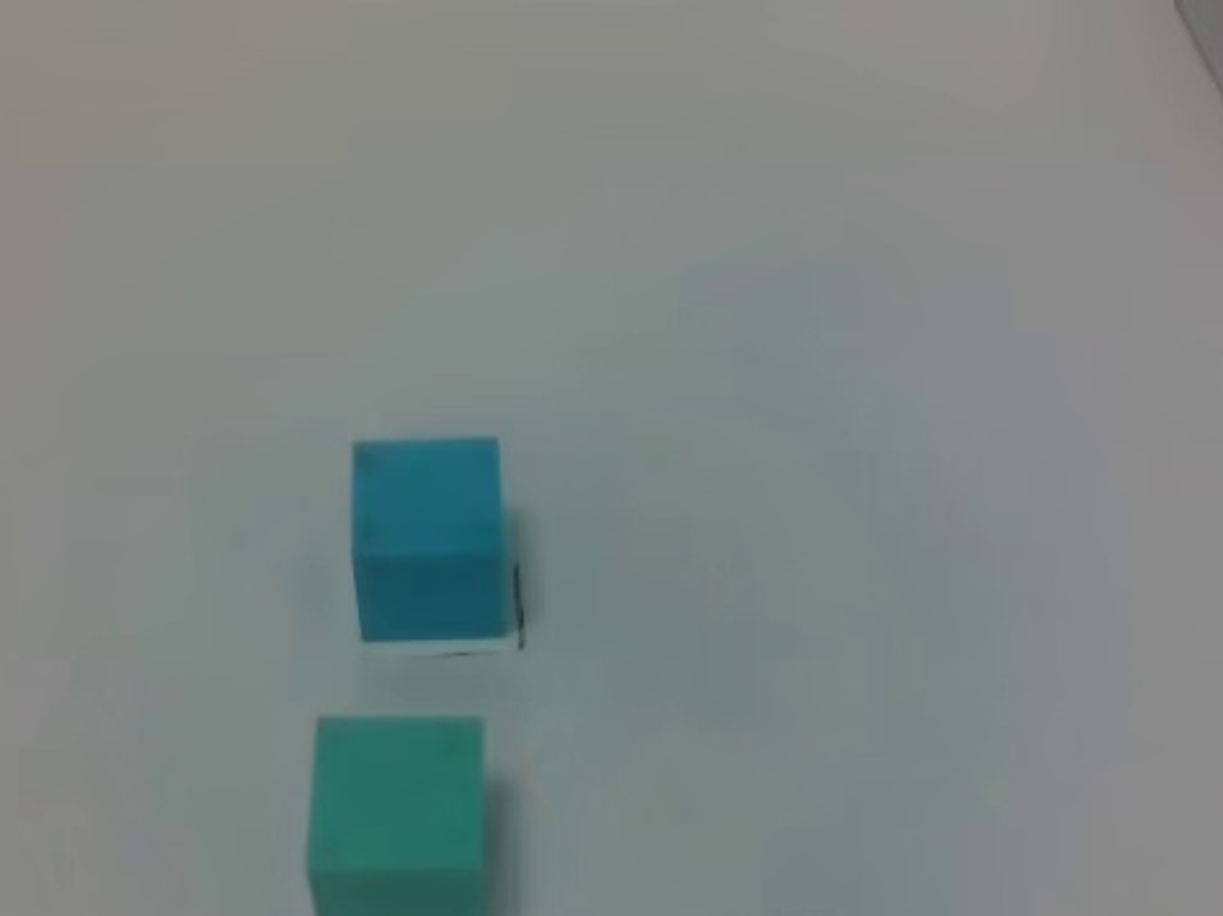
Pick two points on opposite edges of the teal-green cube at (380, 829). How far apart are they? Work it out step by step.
Physical span ~ 4.0 cm
Endpoints: (310, 829), (486, 829)
Span in pixels = 486 - 310 = 176 px
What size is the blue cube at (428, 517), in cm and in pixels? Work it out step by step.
Physical span ~ 5.5 cm
Endpoints: (426, 442), (433, 641)
Span in pixels = sqrt((433 - 426)**2 + (641 - 442)**2) = 199 px
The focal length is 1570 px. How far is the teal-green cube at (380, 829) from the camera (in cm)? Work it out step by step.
Distance from the camera = focal length * physical span / span in pixels = 1570 * 4.0 / 176 = 35.7 cm
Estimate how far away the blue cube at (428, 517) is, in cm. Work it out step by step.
Distance from the camera = focal length * physical span / span in pixels = 1570 * 5.5 / 199 = 43.4 cm
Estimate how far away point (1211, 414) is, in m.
0.505
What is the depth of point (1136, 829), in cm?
41.0
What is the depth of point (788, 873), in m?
0.399
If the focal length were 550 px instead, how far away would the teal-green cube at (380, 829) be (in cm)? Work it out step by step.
Distance from the camera = focal length * physical span / span in pixels = 550 * 4.0 / 176 = 12.5 cm
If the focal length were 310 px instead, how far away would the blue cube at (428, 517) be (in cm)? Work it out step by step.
Distance from the camera = focal length * physical span / span in pixels = 310 * 5.5 / 199 = 8.6 cm
